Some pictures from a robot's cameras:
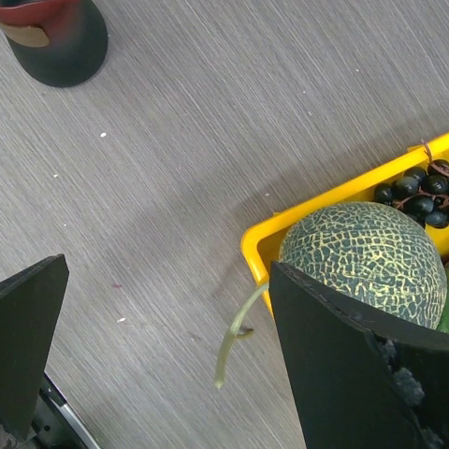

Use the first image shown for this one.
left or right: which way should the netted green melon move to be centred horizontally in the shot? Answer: Left
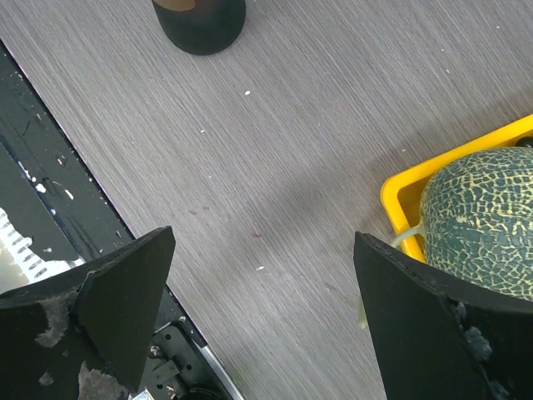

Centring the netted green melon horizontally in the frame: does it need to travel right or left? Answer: Left
